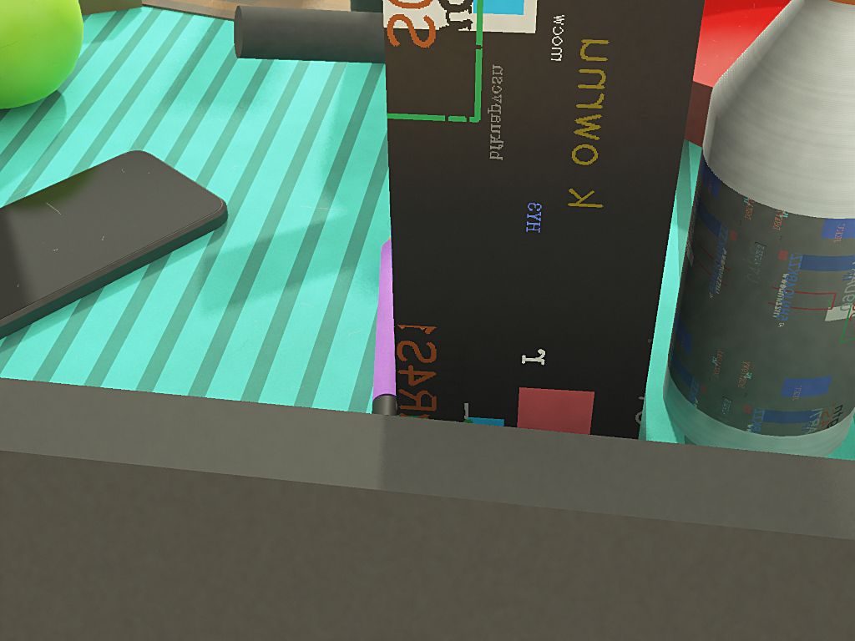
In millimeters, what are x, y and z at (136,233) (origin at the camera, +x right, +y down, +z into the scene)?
(-118, -36, 476)

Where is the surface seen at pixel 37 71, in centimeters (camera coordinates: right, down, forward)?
(-18.1, -11.5, 54.1)

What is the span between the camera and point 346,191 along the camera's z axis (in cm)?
51.4

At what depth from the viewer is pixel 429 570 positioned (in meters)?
0.231

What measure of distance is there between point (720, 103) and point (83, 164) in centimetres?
31.2

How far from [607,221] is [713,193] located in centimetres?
10.4

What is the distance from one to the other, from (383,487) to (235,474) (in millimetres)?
28

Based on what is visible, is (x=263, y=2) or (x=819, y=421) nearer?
(x=819, y=421)

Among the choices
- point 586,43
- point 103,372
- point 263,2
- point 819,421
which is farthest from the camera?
point 263,2

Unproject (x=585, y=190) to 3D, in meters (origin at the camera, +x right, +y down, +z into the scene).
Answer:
(0.033, -0.027, 0.245)

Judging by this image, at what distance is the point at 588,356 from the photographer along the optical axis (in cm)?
27.4

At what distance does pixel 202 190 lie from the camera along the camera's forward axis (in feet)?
1.640

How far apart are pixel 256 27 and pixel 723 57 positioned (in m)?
0.253

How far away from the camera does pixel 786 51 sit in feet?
1.032

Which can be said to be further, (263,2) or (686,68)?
(263,2)

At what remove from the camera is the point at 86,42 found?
2.057 ft

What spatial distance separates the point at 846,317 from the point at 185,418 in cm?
20.6

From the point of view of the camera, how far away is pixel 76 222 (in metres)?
0.482

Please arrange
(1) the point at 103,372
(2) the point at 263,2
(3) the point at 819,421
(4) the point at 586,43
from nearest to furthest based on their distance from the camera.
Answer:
(4) the point at 586,43 < (3) the point at 819,421 < (1) the point at 103,372 < (2) the point at 263,2

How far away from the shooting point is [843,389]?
36.8 cm

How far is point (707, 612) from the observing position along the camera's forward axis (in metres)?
0.227

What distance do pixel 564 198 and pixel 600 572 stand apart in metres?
0.078
